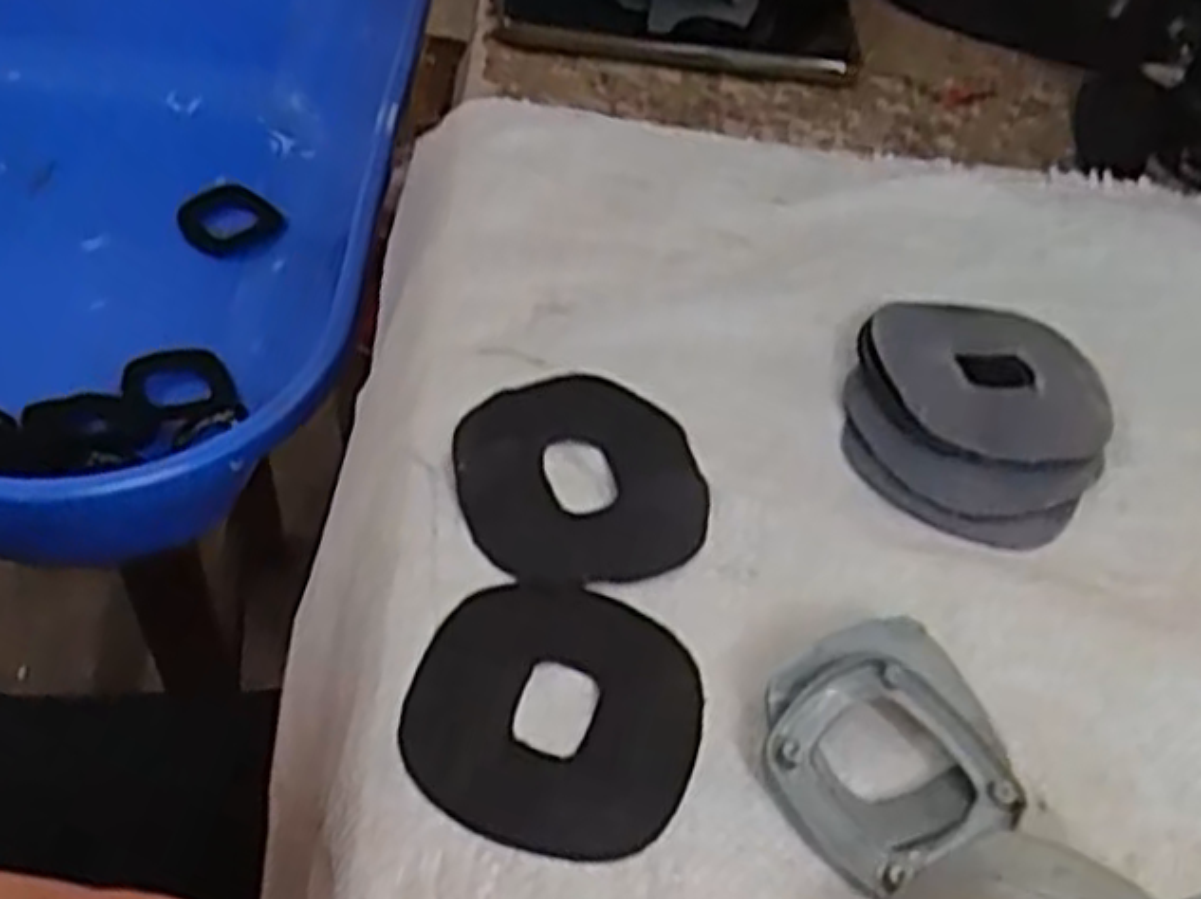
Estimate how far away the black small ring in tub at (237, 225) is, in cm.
83.8
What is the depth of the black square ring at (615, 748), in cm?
33.7
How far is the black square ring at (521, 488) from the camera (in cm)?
38.8
